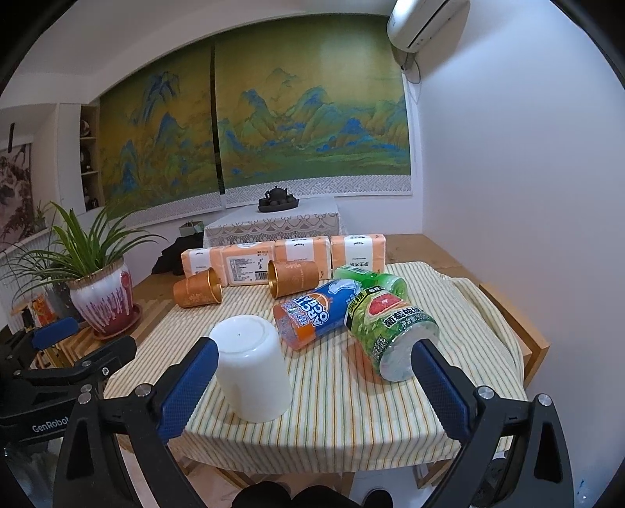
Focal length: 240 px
range the orange-and-blue bottle at (313, 313) to the spot at (208, 254): 31 cm.
Euclidean the spot at (366, 364)–the spot at (271, 194): 127 cm.
the orange-and-blue bottle at (313, 313) depth from viewpoint: 31 cm.
the spot at (366, 364) depth estimate: 28 cm.
distance camera to the spot at (353, 115): 150 cm.
the spot at (271, 194) distance to camera: 137 cm.
estimated depth of the spot at (171, 93): 138 cm.
greater camera distance (the spot at (455, 419), the spot at (208, 254)): The spot at (208, 254).
